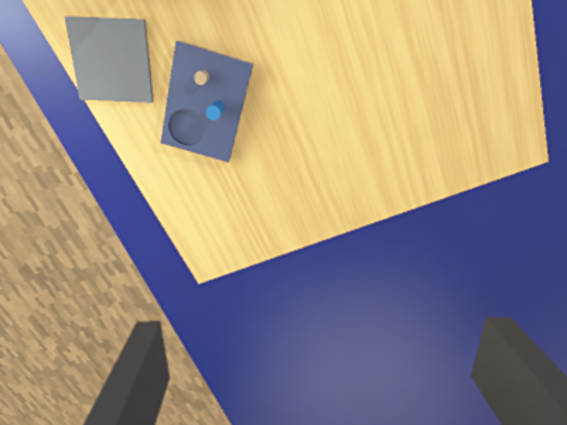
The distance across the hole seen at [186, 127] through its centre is 4 cm.
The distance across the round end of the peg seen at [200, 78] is 1 cm.
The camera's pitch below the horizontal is 65°.
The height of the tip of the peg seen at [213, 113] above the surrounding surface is 3 cm.
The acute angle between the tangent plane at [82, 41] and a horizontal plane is 0°.
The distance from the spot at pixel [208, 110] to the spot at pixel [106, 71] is 12 cm.
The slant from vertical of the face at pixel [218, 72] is 90°.
